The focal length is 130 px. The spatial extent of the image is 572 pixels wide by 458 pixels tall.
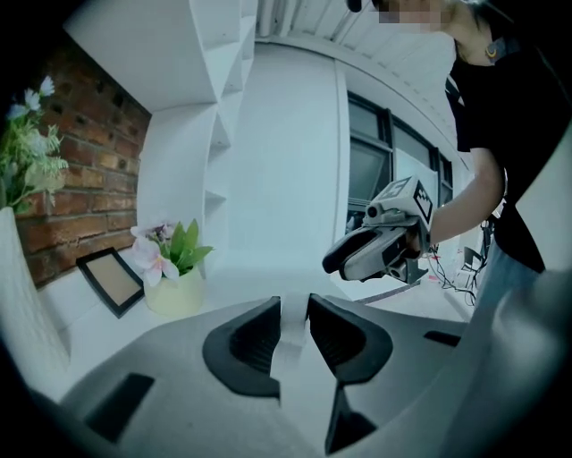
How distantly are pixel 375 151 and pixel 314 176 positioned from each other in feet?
4.09

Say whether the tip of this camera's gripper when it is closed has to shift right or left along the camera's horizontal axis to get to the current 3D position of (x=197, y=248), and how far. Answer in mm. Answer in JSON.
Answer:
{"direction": "left", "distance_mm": 207}

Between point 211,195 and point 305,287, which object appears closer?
point 305,287

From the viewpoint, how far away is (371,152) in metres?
1.47

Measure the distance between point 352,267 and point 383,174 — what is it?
6.645 feet

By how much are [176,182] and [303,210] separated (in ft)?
2.59

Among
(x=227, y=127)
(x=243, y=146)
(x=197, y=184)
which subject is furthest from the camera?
(x=243, y=146)

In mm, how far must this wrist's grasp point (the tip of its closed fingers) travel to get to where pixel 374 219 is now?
169

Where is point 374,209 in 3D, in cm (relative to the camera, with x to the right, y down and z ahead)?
(13.8, -3.1, 19.9)

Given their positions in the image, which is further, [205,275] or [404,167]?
[404,167]

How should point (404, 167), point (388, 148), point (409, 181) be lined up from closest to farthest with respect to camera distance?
point (409, 181) → point (388, 148) → point (404, 167)

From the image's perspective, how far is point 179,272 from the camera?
217 millimetres

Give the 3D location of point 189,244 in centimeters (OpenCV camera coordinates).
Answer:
(-20.9, 3.4, 24.4)

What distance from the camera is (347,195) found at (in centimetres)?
105.6

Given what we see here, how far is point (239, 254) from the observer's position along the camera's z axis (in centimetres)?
57.4

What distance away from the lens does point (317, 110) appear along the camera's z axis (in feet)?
2.96

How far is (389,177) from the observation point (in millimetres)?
1499

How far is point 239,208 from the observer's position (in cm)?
84.2

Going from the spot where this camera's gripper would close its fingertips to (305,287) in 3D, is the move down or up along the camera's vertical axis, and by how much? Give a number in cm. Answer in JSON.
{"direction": "down", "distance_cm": 10.6}

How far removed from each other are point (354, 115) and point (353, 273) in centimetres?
214.5

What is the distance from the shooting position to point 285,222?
93.9 cm

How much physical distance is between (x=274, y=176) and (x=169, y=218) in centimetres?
70.7

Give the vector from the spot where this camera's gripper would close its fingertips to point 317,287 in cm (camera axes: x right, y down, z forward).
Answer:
(6.8, 11.0, 24.2)

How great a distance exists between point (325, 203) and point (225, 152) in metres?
0.76

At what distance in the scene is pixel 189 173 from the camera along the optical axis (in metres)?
0.29

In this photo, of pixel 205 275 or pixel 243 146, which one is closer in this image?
pixel 205 275

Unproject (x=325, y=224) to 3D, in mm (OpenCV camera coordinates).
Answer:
(278, -28, 1037)
